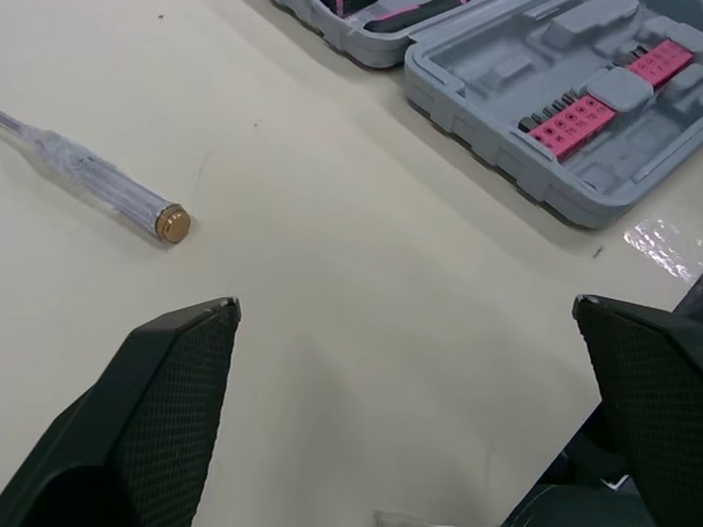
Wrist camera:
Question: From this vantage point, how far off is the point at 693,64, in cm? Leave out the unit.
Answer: 24.2

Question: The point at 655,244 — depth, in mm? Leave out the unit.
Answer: 190

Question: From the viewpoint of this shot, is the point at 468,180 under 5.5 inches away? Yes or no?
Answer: no

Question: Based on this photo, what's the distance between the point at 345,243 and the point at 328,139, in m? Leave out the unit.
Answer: 0.052

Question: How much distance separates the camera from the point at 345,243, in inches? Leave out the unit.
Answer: 7.2

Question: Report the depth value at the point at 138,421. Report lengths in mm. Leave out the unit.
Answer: 62

